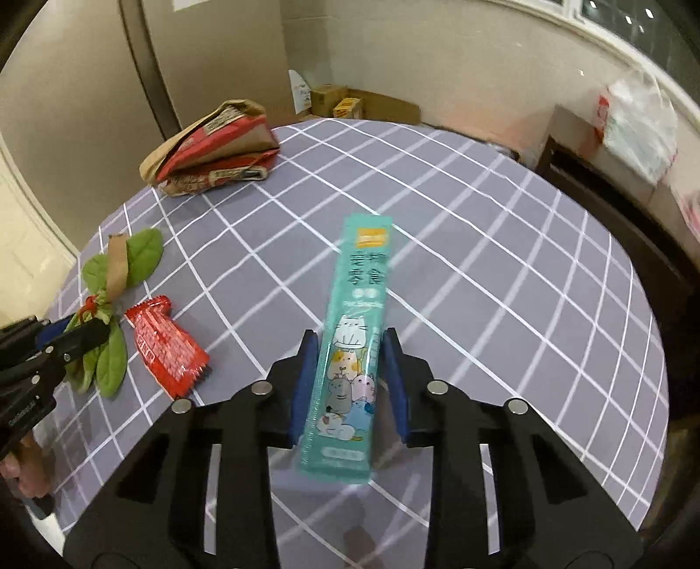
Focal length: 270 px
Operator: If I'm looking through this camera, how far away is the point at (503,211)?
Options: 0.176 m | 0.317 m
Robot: 0.176 m
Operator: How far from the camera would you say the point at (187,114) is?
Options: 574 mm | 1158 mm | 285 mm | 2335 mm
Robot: 574 mm
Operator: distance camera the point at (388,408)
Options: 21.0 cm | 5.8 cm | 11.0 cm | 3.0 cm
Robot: 11.0 cm
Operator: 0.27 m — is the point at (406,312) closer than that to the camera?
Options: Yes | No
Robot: Yes
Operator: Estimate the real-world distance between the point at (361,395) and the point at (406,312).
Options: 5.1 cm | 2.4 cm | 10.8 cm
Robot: 5.1 cm
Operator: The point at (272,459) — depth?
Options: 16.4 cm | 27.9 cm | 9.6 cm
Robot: 9.6 cm
